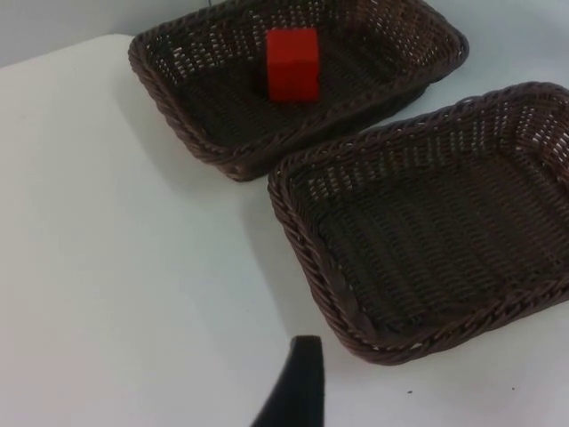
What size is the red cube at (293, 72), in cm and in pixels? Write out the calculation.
Actual size ≈ 6.7 cm
Edge pixels: (293, 29), (293, 100)
Size in pixels = 100 - 29 = 71 px
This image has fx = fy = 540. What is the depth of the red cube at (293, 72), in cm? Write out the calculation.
Distance from the camera = focal length × actual size / size in pixels = 540 × 6.7 / 71 = 51.0 cm
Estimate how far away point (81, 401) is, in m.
0.403
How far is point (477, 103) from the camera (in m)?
0.488
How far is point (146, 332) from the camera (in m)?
0.433
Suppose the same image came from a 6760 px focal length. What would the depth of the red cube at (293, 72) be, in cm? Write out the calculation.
Distance from the camera = focal length × actual size / size in pixels = 6760 × 6.7 / 71 = 637.9 cm
